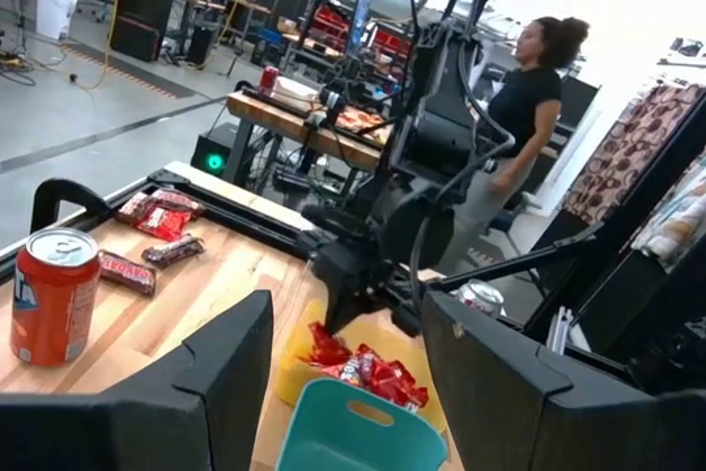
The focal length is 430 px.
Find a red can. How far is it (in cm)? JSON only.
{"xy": [56, 266], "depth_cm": 34.7}
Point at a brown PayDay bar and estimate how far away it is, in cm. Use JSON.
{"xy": [164, 254], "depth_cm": 59.7}
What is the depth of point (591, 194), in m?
3.408
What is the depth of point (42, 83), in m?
3.490
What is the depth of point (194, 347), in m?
0.073
